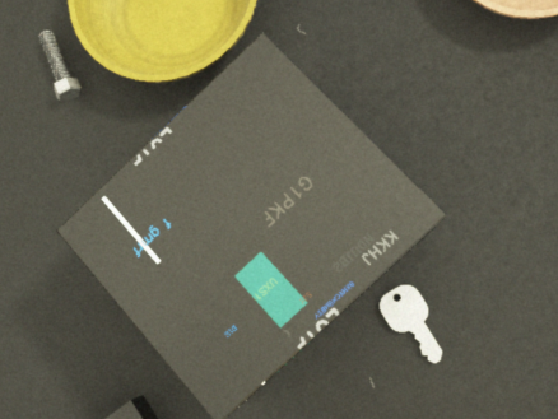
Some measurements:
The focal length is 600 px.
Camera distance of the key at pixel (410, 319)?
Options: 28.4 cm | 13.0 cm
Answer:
28.4 cm
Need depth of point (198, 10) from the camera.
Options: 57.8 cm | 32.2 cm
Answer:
32.2 cm
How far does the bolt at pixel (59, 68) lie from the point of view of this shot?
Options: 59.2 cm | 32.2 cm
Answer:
32.2 cm
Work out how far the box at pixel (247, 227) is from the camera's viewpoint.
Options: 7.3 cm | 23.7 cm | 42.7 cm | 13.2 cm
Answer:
23.7 cm
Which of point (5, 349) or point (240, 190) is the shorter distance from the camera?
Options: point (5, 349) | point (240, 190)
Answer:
point (240, 190)
